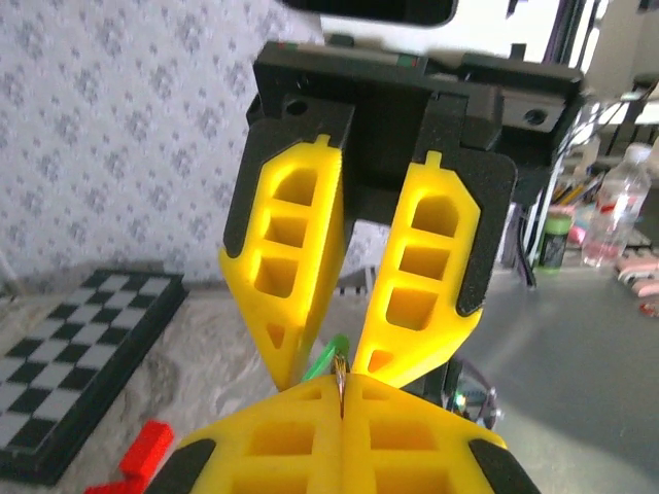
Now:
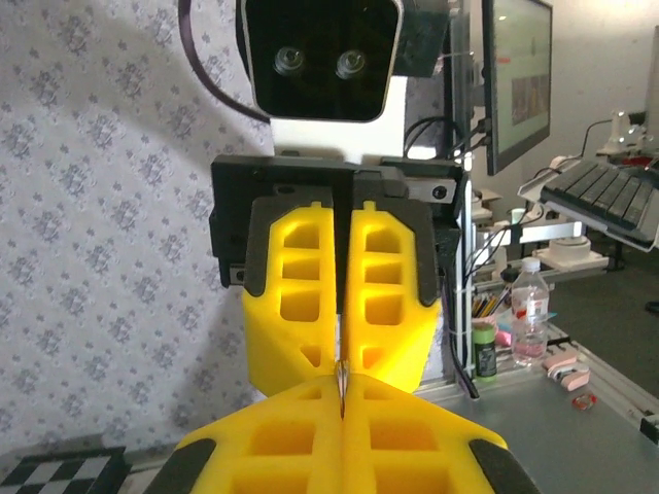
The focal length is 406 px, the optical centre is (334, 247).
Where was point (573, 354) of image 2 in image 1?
[653, 261]
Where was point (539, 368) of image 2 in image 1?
[609, 270]
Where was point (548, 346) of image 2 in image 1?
[625, 249]
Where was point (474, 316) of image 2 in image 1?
[552, 202]
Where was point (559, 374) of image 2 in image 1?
[632, 278]
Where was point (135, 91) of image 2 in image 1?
out of view
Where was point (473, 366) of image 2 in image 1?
[537, 255]
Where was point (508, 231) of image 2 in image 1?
[625, 105]
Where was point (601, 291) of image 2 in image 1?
out of view
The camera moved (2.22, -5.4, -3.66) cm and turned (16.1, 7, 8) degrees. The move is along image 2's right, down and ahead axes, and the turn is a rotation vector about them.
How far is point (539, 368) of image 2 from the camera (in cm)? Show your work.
Match in image 1: (609, 270)
Lens distortion: small
Without the rotation = (609, 270) rotated by (-16.1, -7, -8) degrees = (560, 348)
Shift in x = 560 − 539 = 21 px
Pixels from centre = 560 − 334 = 226 px
Depth = (focal length × move right − pixels from centre × move ahead) ÷ shift = (406 × 2.22 − 226 × (-3.66)) ÷ 21 = (901.32 − (-827.16)) ÷ 21 = 1728.48 ÷ 21 = 82.3 cm
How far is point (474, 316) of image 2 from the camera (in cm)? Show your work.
Match in image 1: (552, 202)
Lens distortion: small
Without the rotation = (552, 202) rotated by (-16.1, -7, -8) degrees = (491, 291)
Shift in y = 291 − 316 = -25 px
Pixels from centre = 291 − 247 = 44 px
Depth = (focal length × move down − pixels from centre × move ahead) ÷ shift = (406 × (-5.4) − 44 × (-3.66)) ÷ (-25) = (-2192.4 − (-161.04)) ÷ (-25) = -2031.36 ÷ (-25) = 81.3 cm
